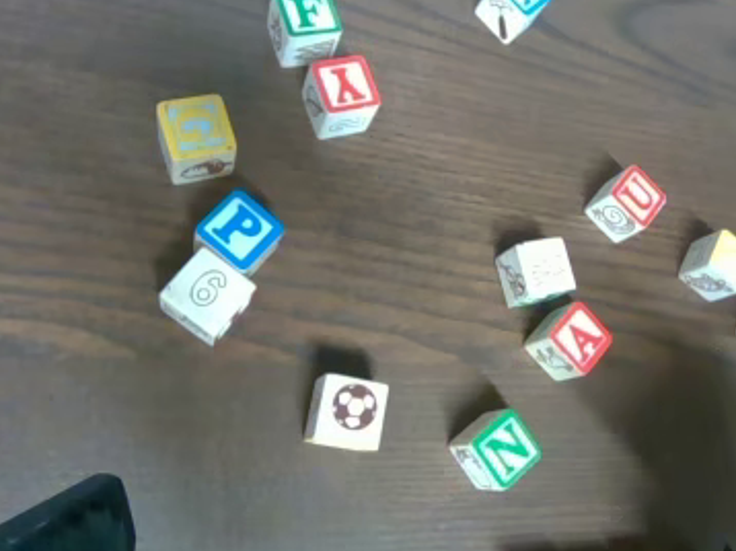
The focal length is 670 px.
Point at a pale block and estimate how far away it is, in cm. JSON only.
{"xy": [350, 399], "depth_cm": 30.5}
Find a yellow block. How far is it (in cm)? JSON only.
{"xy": [194, 126], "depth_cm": 31.1}
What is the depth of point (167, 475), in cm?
29.7
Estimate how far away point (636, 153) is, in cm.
44.7
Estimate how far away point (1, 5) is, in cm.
32.4
